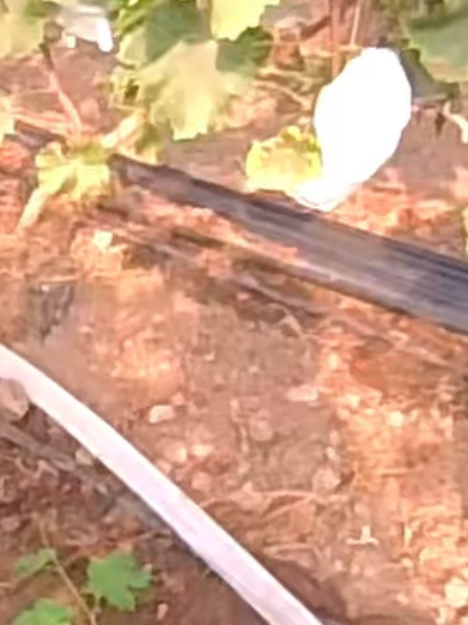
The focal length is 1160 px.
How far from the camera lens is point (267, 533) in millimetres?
2079

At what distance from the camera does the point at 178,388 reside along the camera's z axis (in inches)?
94.35

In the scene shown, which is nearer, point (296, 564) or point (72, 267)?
point (296, 564)

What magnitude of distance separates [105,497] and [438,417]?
72.7 cm

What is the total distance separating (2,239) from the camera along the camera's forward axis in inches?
109.74

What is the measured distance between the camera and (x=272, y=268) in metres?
2.821

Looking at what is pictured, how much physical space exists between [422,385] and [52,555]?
0.906 m

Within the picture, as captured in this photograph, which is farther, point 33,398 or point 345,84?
point 33,398

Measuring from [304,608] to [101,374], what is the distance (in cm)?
71.3

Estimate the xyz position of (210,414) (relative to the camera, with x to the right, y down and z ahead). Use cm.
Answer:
(-4.8, 20.3, 233.5)

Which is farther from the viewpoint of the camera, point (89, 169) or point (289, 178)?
point (89, 169)

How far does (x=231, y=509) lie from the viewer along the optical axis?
211.7 cm

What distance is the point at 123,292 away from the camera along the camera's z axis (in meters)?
2.674

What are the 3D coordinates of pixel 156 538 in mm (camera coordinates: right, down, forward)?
(-137, 396, 2035)

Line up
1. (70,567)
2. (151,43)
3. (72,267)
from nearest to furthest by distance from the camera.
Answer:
(151,43) → (70,567) → (72,267)

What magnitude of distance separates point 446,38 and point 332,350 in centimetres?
101.4

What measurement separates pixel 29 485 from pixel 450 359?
38.10 inches

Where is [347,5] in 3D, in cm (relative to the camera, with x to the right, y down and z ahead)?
(16.4, -44.5, 168.9)

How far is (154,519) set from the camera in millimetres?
2066

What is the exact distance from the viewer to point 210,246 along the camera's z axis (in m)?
2.868

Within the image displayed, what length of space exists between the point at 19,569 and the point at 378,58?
103.0cm

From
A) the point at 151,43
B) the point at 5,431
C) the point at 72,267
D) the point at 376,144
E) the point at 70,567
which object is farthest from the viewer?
the point at 72,267

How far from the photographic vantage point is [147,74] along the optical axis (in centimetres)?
156.0
